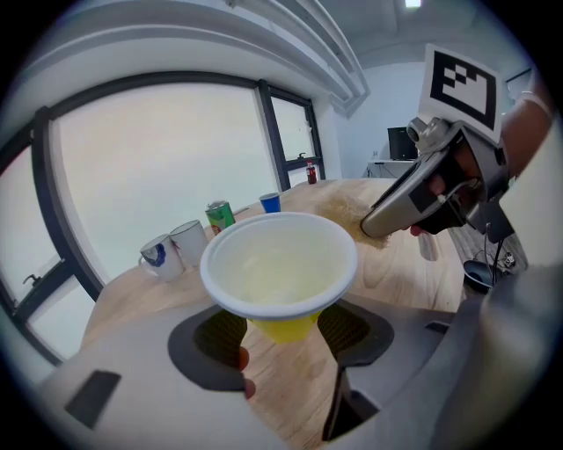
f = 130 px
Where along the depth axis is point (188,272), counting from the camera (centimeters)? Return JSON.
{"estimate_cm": 26.6}

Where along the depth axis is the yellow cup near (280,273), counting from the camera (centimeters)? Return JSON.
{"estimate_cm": 8.6}

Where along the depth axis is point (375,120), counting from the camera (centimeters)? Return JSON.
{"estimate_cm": 172.1}

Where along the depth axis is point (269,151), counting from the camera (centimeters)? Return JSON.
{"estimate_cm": 119.6}

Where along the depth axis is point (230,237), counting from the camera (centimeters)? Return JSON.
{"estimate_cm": 7.4}

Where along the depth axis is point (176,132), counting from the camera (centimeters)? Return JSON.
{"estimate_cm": 60.4}

